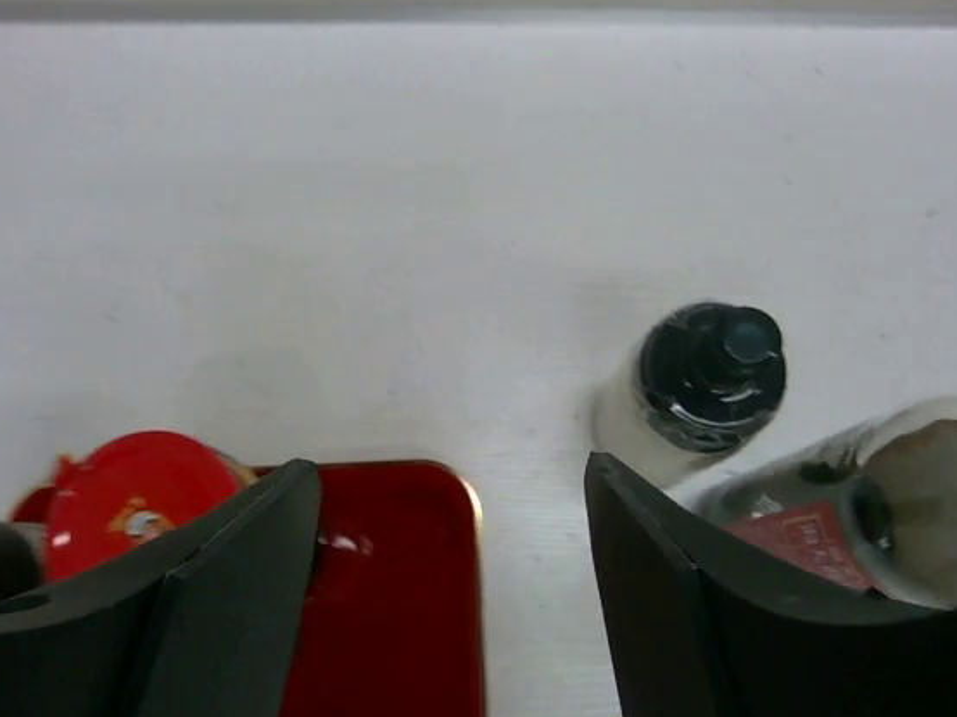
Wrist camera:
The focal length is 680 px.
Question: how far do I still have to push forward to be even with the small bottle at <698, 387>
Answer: 8.3 centimeters

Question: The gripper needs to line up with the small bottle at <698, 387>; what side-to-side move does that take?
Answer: right: 9.1 centimeters

